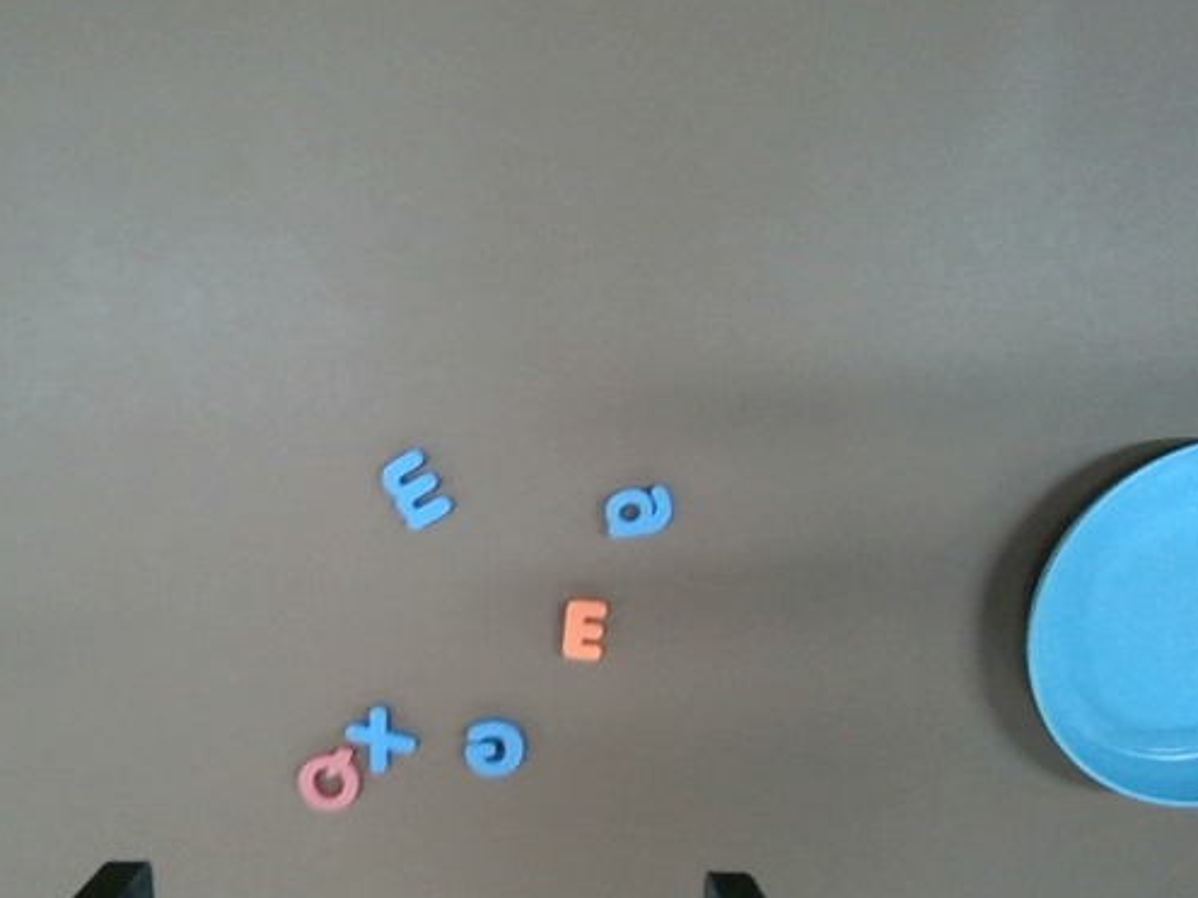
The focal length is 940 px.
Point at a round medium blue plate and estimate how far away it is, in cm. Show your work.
Pixel: (1158, 624)
Endpoints: (1138, 469), (1138, 800)
Span in pixels = 800 - 469 = 331 px
Physical span ~ 17.8 cm
Depth = focal length * physical span / span in pixels = 940 * 17.8 / 331 = 50.5 cm
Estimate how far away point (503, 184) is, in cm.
45.4
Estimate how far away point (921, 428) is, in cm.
47.9
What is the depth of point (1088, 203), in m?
0.454
